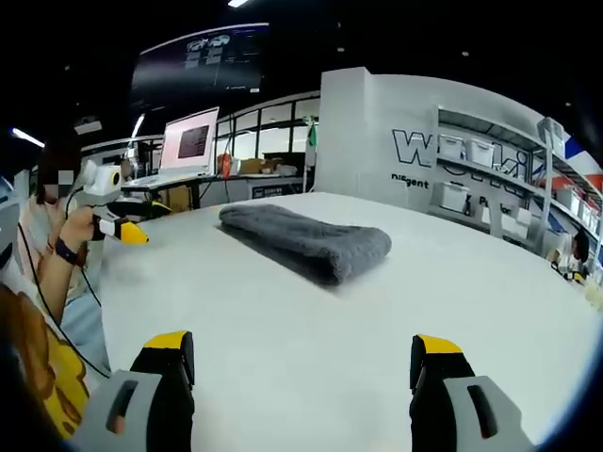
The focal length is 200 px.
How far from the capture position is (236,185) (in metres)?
2.076

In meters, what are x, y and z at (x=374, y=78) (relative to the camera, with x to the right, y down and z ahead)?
(0.976, -2.243, 1.901)

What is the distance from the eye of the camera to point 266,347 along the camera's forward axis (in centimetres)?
16.6

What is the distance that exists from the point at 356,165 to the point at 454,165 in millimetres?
1307

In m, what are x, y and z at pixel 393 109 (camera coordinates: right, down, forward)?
(1.160, -1.706, 1.948)

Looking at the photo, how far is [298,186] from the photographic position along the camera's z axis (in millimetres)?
2762

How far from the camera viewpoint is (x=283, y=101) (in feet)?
10.933

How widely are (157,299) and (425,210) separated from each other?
2.556m

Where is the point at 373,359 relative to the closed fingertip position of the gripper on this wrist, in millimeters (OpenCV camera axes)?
(55, 55, 27)

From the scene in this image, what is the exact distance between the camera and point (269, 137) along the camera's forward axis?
12.920ft

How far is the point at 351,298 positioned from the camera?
0.816ft

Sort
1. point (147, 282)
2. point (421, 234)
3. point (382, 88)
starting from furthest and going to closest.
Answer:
point (382, 88), point (421, 234), point (147, 282)

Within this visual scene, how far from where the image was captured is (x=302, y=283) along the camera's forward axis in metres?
0.275

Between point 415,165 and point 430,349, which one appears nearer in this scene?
point 430,349

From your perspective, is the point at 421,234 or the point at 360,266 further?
the point at 421,234

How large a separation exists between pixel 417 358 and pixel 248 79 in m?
0.794

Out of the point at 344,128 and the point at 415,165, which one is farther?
the point at 344,128

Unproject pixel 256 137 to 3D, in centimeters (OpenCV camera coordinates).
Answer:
(-110.4, -248.8, 414.7)

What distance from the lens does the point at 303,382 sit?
13.3 centimetres

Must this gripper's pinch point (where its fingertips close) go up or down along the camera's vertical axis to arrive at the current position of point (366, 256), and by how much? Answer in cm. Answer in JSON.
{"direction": "up", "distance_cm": 3.3}

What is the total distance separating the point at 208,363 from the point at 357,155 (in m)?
2.700

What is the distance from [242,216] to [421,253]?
41.5 cm

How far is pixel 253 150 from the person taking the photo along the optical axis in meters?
4.297

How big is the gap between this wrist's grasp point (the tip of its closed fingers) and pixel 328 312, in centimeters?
9.9

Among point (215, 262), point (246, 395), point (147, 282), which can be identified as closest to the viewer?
point (246, 395)

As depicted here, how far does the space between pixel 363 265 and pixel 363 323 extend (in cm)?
10.3

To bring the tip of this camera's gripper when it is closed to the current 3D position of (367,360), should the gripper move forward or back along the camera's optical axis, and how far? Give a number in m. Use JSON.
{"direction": "forward", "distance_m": 0.027}
